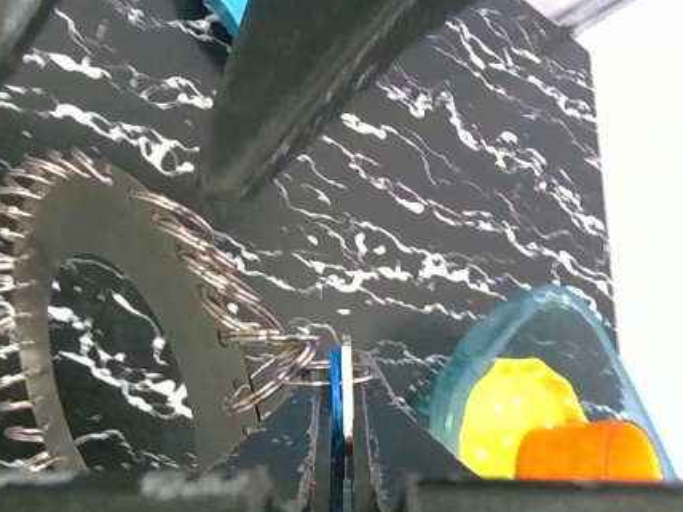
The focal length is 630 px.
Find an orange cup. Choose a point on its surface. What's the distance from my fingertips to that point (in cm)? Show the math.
Where the fingertips would meet: at (340, 364), depth ≈ 14.9 cm
Orange cup: at (608, 450), depth ≈ 49.1 cm
Ahead = object depth − fingertip depth = 49.1 − 14.9 = 34.2 cm
Right of the fingertips ≈ 20.8 cm
Down from the fingertips ≈ 11.3 cm
Total distance = √(ahead² + right² + down²) = √(34.2² + 20.8² + 11.3²) = 41.6 cm
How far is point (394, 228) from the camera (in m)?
0.54
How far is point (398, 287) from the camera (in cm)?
52.1
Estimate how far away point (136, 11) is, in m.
0.42
